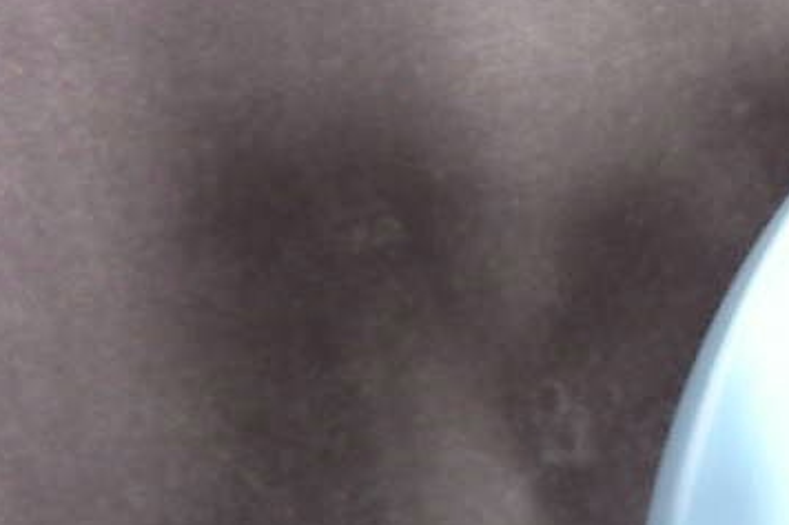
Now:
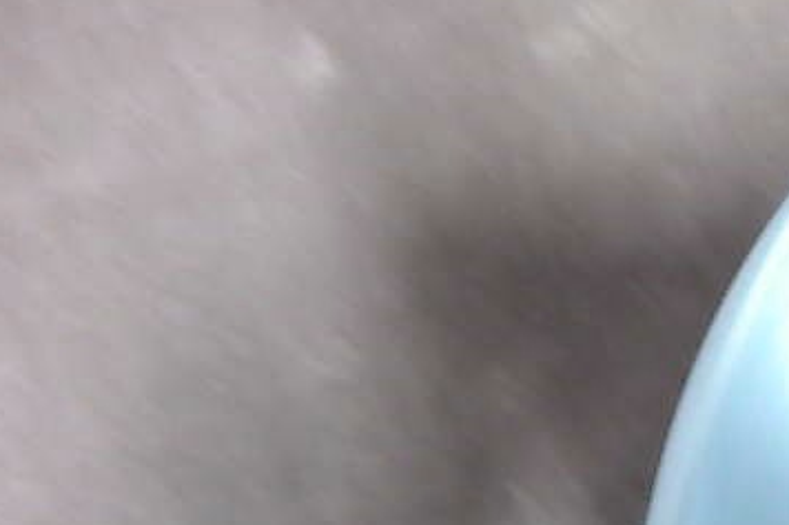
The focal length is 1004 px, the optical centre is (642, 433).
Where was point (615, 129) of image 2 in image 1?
[678, 44]
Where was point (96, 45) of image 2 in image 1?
out of view
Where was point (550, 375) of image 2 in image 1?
[597, 280]
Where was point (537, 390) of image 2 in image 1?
[583, 294]
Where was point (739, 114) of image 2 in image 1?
out of view
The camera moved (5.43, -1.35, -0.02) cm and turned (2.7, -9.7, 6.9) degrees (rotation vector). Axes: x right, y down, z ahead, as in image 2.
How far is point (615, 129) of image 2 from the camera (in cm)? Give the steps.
In image 1: (678, 44)
Lens distortion: small
Corrected for the turn = (678, 44) rotated by (-2.7, 9.7, -6.9) degrees = (804, 80)
Parallax in x = 804 - 615 = 189 px
Pixels from centre = 804 - 642 = 162 px
Depth = (focal length × move right - pixels from centre × move ahead) / parallax = (1004 × 5.43 - 162 × (-0.02)) / 189 = (5451.72 - (-3.24)) / 189 = 5454.96 / 189 = 28.9 cm
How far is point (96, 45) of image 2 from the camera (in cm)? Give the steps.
In image 1: out of view, so can't triangulate
Depth ≈ 29.7 cm
